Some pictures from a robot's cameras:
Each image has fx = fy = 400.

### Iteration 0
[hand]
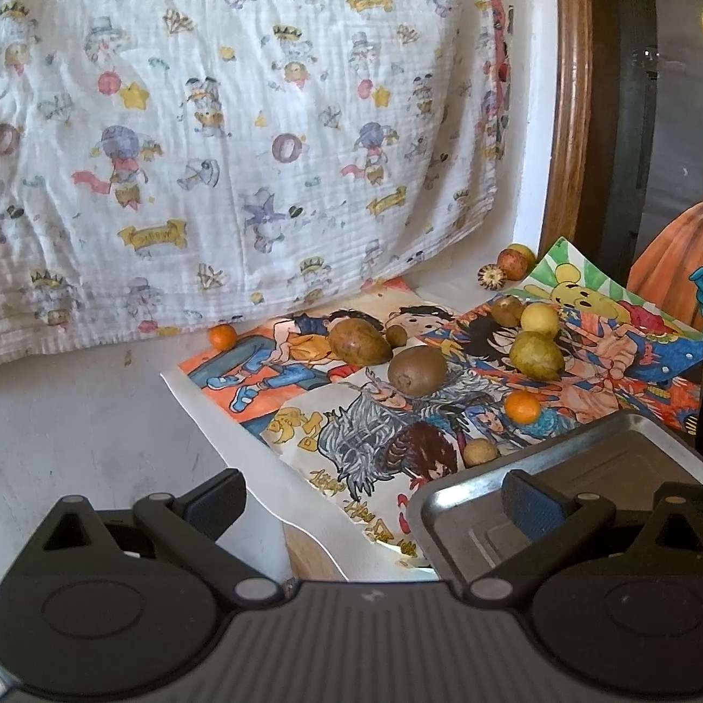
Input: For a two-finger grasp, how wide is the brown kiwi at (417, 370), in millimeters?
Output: 63 millimetres

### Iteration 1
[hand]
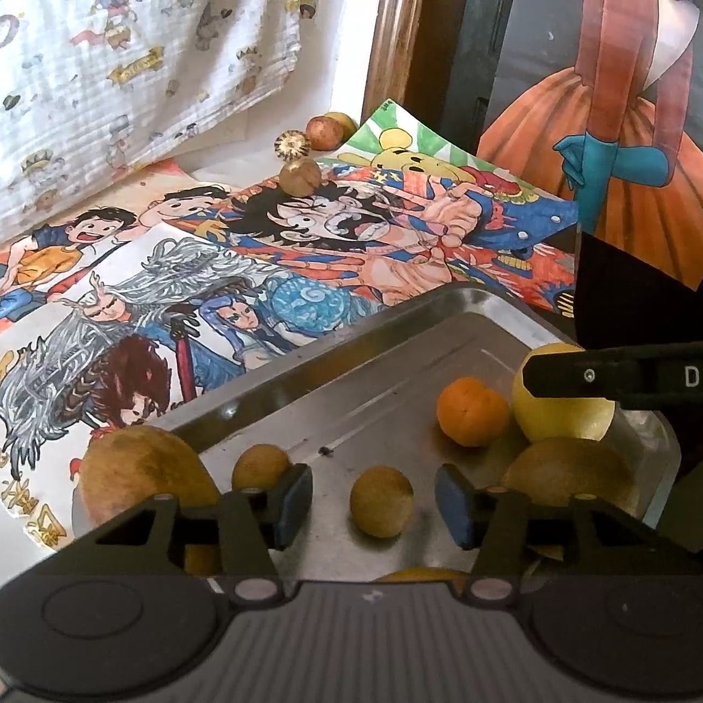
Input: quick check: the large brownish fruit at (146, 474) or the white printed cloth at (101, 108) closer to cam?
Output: the large brownish fruit
